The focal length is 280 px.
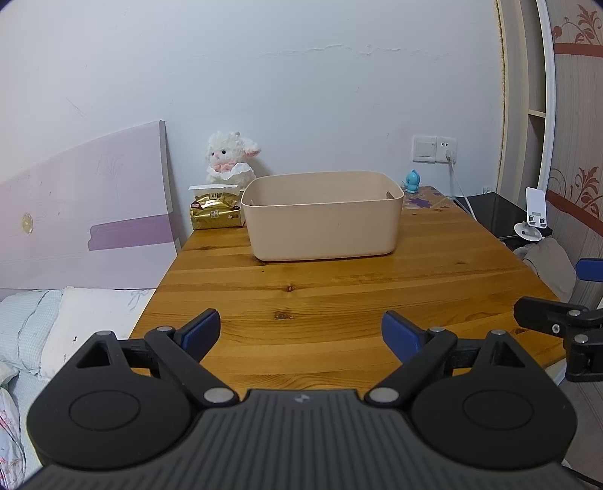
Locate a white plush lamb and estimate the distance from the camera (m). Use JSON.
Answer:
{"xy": [230, 158], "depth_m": 0.728}

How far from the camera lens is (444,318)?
1.193ft

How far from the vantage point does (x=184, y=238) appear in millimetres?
900

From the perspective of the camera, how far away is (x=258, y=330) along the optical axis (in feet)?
1.25

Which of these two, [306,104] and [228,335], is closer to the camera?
[228,335]

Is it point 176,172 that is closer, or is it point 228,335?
point 228,335

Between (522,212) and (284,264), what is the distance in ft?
2.71

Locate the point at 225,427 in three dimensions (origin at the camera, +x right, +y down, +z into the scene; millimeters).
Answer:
(-16, 38, 48)

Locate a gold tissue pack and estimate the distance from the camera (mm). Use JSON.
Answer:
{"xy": [216, 213], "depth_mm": 670}

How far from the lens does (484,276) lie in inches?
17.25

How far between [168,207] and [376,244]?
638mm

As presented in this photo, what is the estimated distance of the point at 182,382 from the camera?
63 mm

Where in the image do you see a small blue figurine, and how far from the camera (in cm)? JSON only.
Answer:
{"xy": [412, 181], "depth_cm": 81.8}

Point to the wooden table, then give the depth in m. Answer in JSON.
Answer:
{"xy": [339, 298], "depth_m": 0.429}

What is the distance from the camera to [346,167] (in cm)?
86.8

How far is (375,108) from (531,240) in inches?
24.25

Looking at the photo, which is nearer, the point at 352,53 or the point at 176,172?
the point at 352,53

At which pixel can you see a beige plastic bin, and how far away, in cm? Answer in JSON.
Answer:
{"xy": [322, 215], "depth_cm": 46.4}

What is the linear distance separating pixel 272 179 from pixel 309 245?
21.8cm

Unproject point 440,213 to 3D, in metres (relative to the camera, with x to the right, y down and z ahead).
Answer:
(0.370, -0.085, 0.688)

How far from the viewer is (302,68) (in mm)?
713

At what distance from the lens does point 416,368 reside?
0.232 ft
